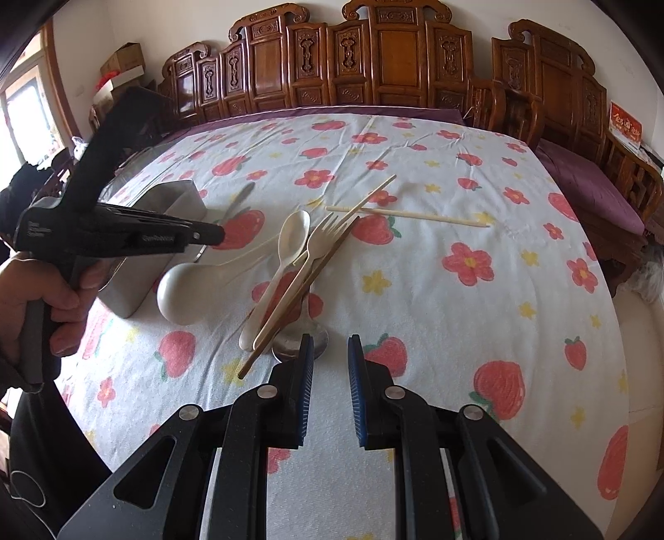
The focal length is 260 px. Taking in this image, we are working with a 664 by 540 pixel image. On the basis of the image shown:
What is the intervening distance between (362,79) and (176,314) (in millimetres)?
1291

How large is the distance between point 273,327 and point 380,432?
0.145 meters

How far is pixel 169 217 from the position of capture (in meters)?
0.160

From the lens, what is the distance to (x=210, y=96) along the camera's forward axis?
1.209 m

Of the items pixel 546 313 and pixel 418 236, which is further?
pixel 418 236

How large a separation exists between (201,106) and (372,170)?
1653 millimetres

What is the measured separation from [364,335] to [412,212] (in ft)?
0.545

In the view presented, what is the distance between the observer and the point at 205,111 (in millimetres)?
1288

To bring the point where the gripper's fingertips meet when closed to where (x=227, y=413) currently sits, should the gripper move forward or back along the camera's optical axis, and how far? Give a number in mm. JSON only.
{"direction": "back", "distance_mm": 57}

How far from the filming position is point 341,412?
0.161 m

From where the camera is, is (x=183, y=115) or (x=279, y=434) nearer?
(x=279, y=434)

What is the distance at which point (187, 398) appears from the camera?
0.174 metres

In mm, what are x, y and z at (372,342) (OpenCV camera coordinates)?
(32, 48, 192)

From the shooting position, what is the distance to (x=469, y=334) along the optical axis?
0.183 metres

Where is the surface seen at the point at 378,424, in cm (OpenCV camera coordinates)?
(1.5, 4.4, 6.8)

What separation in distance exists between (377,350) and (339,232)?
131 mm

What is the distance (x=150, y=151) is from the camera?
759 mm

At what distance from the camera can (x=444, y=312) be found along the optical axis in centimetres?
19.9

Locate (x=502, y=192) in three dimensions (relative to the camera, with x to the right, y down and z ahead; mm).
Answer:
(255, -131, 300)

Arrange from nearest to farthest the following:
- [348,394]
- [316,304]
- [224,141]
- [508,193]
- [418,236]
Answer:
[348,394] → [316,304] → [418,236] → [508,193] → [224,141]

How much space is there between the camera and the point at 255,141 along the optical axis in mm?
517

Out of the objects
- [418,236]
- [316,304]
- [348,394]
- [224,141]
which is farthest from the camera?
[224,141]

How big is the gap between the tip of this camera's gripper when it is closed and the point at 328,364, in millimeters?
62

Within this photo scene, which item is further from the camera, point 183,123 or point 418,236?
point 183,123

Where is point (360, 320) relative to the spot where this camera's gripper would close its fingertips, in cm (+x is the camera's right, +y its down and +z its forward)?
(2.3, -0.4, 7.6)

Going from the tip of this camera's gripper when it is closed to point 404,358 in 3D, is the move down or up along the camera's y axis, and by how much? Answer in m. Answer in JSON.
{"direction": "down", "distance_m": 0.022}
